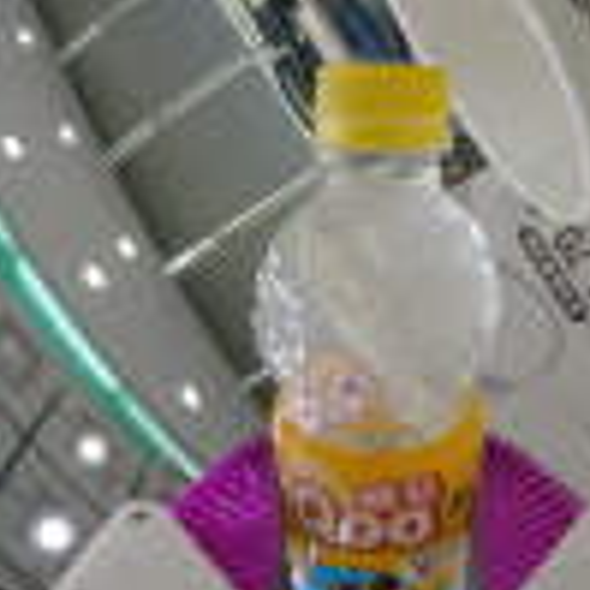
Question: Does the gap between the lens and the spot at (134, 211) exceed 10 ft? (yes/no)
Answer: Yes

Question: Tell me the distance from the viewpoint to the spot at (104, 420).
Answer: 10.4 ft

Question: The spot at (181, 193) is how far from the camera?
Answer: 16.9 ft

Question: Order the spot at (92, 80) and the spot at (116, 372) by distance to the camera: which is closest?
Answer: The spot at (116, 372)

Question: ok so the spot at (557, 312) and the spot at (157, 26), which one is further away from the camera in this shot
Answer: The spot at (157, 26)

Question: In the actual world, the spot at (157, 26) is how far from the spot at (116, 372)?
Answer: 11.6 ft

